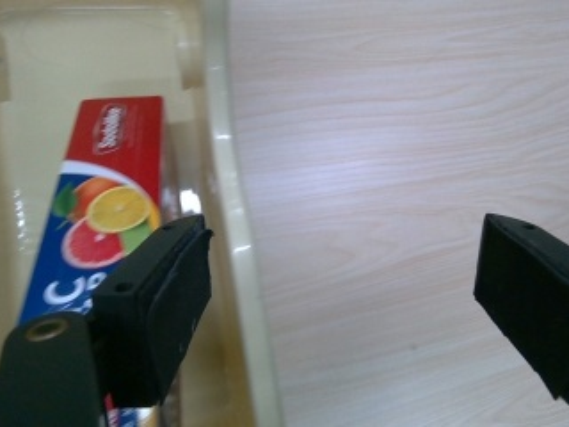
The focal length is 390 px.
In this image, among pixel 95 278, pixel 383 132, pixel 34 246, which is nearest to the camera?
pixel 95 278

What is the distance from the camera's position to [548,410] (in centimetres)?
33.8

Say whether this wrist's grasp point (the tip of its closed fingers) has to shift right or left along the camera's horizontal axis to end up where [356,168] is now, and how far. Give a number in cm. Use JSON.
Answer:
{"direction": "right", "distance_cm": 4.7}

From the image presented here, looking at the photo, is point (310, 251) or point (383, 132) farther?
point (383, 132)

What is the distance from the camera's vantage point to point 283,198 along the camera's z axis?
320 millimetres

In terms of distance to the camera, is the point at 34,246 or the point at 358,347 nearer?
the point at 34,246

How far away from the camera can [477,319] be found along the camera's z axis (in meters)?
0.337

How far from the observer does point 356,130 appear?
0.338 m

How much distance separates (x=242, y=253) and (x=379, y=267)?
201 mm

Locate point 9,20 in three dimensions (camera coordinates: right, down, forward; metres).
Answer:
(-0.206, -0.145, 0.300)

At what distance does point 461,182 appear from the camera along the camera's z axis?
0.350 m

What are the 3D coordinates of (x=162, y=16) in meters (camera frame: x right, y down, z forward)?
(-0.099, -0.161, 0.321)

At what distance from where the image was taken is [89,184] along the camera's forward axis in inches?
8.20

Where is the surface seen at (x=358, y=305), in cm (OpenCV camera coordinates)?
(6.2, 7.7, 32.0)

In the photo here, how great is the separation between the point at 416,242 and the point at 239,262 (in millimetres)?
226

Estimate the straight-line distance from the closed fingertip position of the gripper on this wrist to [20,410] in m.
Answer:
0.082

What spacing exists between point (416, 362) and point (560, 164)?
0.811 feet

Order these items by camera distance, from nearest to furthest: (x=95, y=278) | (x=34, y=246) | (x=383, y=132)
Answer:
1. (x=95, y=278)
2. (x=34, y=246)
3. (x=383, y=132)

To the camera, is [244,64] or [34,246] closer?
[34,246]

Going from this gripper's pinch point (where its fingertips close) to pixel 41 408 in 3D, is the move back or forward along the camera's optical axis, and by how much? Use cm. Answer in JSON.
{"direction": "back", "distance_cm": 6.4}

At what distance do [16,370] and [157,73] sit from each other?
0.299 meters

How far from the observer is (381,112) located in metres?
0.344

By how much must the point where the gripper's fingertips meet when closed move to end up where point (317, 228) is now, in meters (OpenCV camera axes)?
(0.012, 0.005, 0.210)

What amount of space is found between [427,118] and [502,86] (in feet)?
0.307

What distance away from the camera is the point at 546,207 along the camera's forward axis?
363mm

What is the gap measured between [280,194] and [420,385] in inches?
7.89

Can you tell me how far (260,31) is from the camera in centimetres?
33.2
